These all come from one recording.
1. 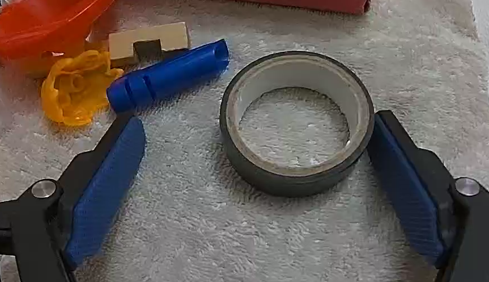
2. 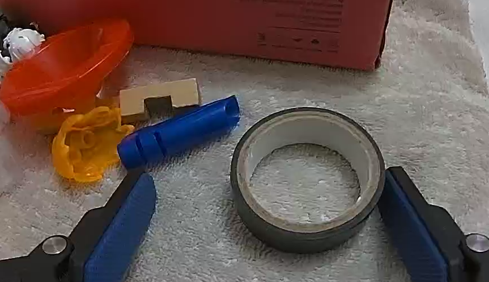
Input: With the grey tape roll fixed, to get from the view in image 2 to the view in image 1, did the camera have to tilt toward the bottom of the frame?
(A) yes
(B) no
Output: A
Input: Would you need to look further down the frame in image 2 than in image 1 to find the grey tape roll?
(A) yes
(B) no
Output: A
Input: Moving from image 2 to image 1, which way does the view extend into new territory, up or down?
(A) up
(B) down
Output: B
